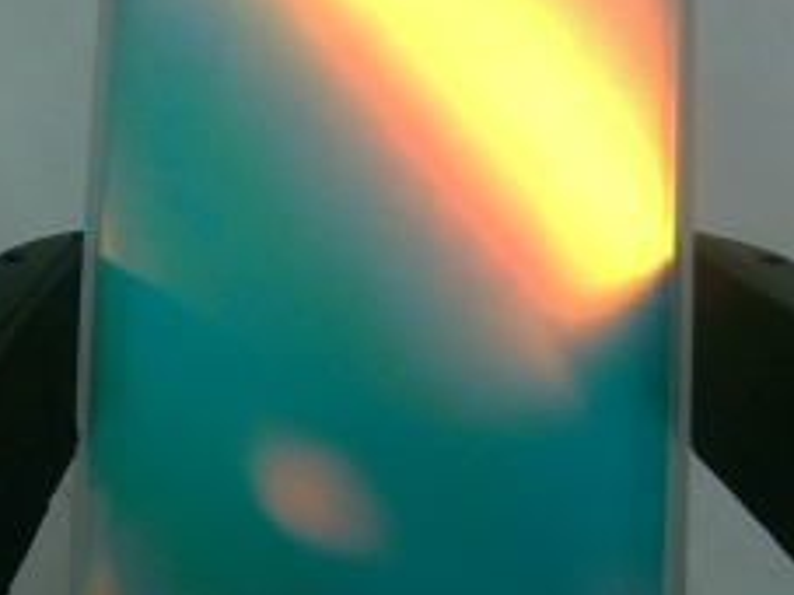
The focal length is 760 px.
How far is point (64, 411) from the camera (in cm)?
8.1
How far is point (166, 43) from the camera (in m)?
0.09
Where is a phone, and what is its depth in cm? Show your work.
Pixel: (386, 446)
Opposite edges: (89, 241), (680, 241)
Size in the image = 680 - 89 = 591 px
Real size ≈ 6.5 cm
Depth = focal length × real size / size in the image = 760 × 6.5 / 591 = 8.4 cm
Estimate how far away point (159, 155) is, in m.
0.08
